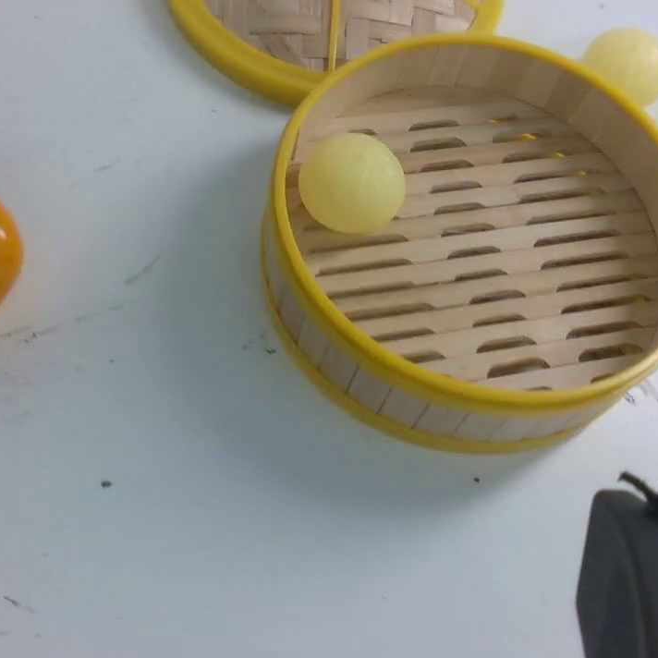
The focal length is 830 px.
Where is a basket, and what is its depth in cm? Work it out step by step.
Location: (477, 322)
Endpoints: (439, 448), (530, 45)
Size in pixels = sqrt((530 - 439)^2 + (448 - 45)^2) = 413 px
Real size: about 22.6 cm
Depth = focal length * real size / size in pixels = 830 * 22.6 / 413 = 45.4 cm
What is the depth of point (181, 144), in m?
0.488
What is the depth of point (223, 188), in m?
0.479
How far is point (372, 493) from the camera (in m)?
0.406
